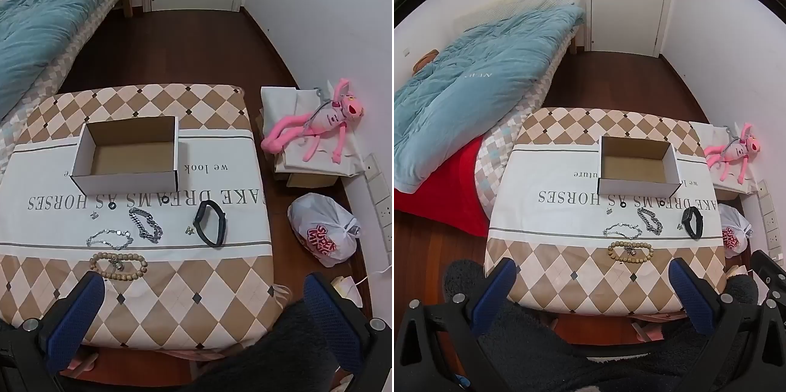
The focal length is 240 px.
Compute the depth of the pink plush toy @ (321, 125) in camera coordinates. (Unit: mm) 788
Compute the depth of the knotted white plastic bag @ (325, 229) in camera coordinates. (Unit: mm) 695
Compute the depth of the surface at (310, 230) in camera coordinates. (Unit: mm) 726
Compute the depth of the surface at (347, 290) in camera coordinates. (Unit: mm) 640
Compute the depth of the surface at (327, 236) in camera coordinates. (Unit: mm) 668
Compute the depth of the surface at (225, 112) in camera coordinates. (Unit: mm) 519
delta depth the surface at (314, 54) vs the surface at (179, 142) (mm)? 432
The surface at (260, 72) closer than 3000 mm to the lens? Yes
